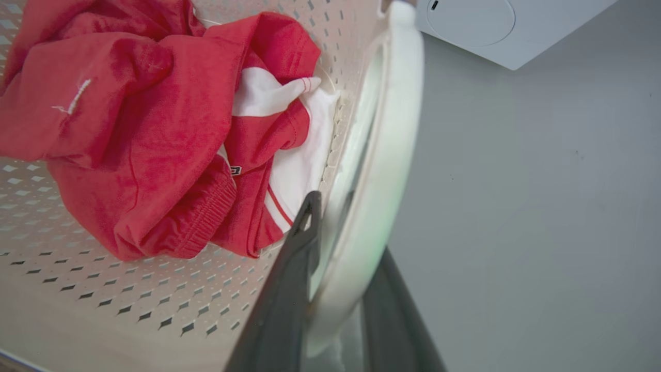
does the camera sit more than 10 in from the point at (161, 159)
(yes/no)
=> No.
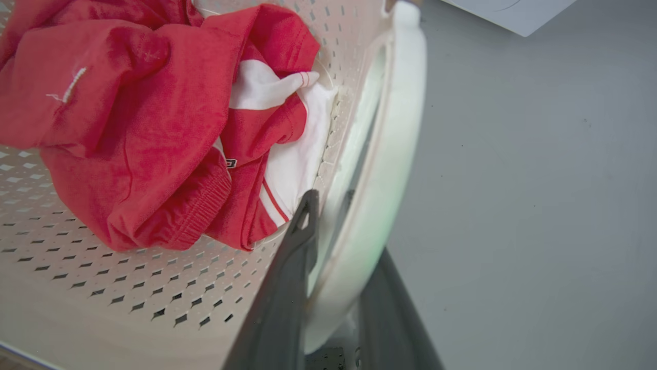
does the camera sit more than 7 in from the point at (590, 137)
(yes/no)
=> Yes.
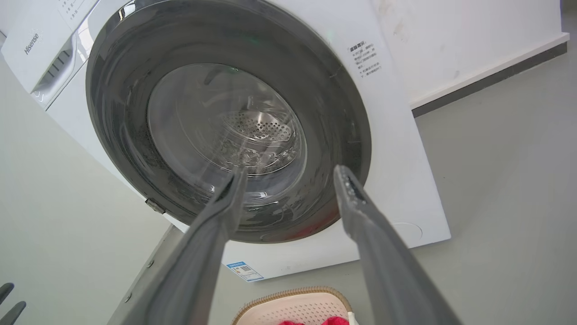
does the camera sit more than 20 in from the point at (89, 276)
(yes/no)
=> Yes.
